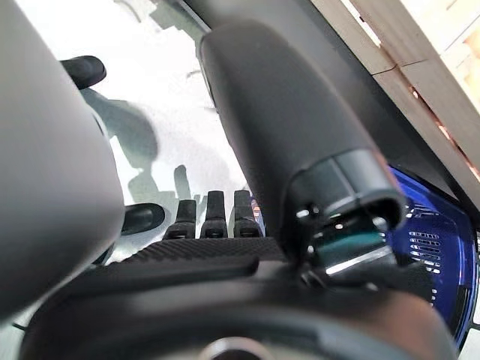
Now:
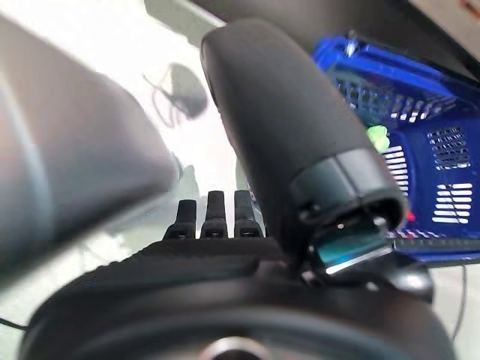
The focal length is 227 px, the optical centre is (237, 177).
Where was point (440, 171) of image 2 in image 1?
hidden
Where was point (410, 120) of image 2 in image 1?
hidden
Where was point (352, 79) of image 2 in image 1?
hidden
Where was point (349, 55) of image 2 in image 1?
hidden
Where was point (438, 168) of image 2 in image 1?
hidden
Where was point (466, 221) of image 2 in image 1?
hidden
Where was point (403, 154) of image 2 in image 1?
hidden
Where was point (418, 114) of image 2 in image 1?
hidden
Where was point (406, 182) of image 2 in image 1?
hidden
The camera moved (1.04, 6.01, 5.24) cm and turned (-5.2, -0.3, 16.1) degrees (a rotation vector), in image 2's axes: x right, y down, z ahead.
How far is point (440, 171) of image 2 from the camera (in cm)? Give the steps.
In image 1: hidden, so can't triangulate
Depth by eye ≈ 38.5 cm
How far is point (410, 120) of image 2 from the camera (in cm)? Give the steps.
In image 1: hidden, so can't triangulate
Depth by eye ≈ 41.2 cm
